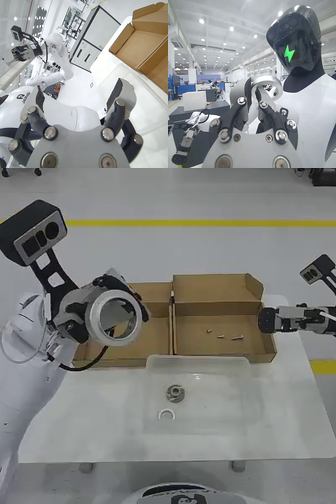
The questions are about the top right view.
Query: Depth-wise, which is further back, the surface at (234, 35) or the surface at (287, 149)?
Result: the surface at (234, 35)
Query: Depth-wise, which is further back, the surface at (223, 11) or the surface at (316, 90)?
Result: the surface at (223, 11)
Query: Depth-wise, which is further back, the surface at (271, 111) or the surface at (225, 77)?
Result: the surface at (225, 77)
Query: distance camera the surface at (198, 98)
Result: 41.9 inches
Query: Say how far the surface at (271, 111) is from the surface at (287, 149).
Result: 1.4 inches
